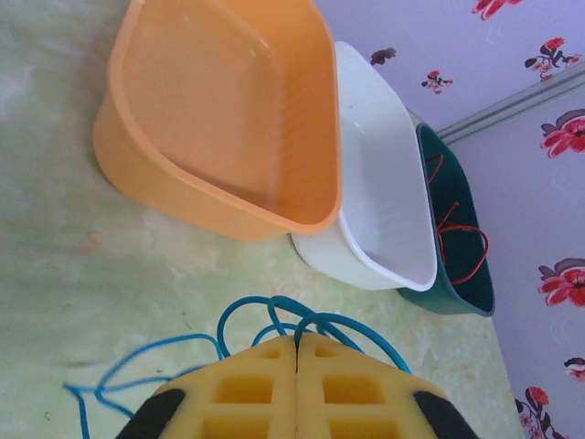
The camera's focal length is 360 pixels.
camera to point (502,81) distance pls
Around 0.67 m
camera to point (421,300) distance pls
Around 0.41 m
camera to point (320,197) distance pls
Around 0.26 m
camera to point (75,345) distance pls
Around 0.17 m
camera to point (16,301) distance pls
Around 0.16 m
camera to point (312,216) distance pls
Around 0.25 m
